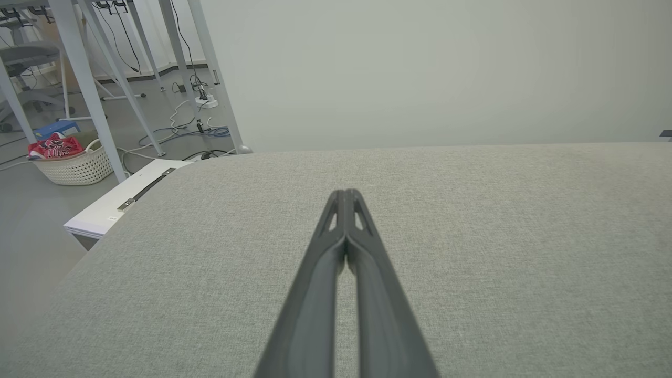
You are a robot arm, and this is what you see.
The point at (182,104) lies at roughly 1.957 m from the camera.
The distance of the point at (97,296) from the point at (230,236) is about 0.145 m.
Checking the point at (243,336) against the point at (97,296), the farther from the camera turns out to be the point at (97,296).
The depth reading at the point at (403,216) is 0.305 m.
